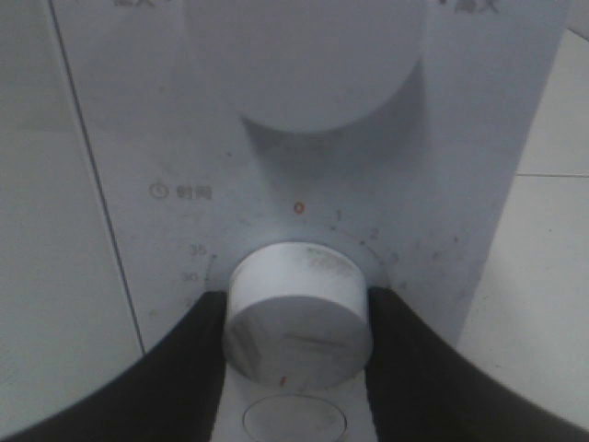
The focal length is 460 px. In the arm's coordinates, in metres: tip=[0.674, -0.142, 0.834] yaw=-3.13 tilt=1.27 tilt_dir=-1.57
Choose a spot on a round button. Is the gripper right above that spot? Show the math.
Round button: pixel (294, 419)
Spot straight below the gripper: (295, 322)
Offset right in the image ≈ 0.002 m
Offset up in the image ≈ 0.002 m
Image right, in the arm's axes = (cos(yaw), sin(yaw)) = (cos(-3.13), sin(-3.13)) = (-1.000, -0.012)
Image up, in the arm's axes = (-sin(yaw), cos(yaw)) = (0.012, -1.000)
Move = offset right × image right + offset up × image up = 0.002 × (-1.000, -0.012) + 0.002 × (0.012, -1.000) = (-0.002, -0.002) m
Target = tip + move = (0.674, -0.142) + (-0.002, -0.002) = (0.672, -0.144) m
Distance to move = √((-0.002)² + (-0.002)²) = 0.003 m
Lined up (within 0.02 m)? 0.003 < 0.02, so yes
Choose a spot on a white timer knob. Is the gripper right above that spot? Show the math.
White timer knob: pixel (300, 313)
Spot straight below the gripper: (295, 322)
Offset right in the image ≈ 0.000 m
Offset up in the image ≈ -0.010 m
Image right, in the arm's axes = (cos(yaw), sin(yaw)) = (cos(-3.13), sin(-3.13)) = (-1.000, -0.012)
Image up, in the arm's axes = (-sin(yaw), cos(yaw)) = (0.012, -1.000)
Move = offset right × image right + offset up × image up = 0.000 × (-1.000, -0.012) + (-0.010) × (0.012, -1.000) = (0.000, 0.010) m
Target = tip + move = (0.674, -0.142) + (0.000, 0.010) = (0.674, -0.132) m
Distance to move = √(0.000² + 0.010²) = 0.010 m
Lined up (within 0.02 m)? 0.010 < 0.02, so yes
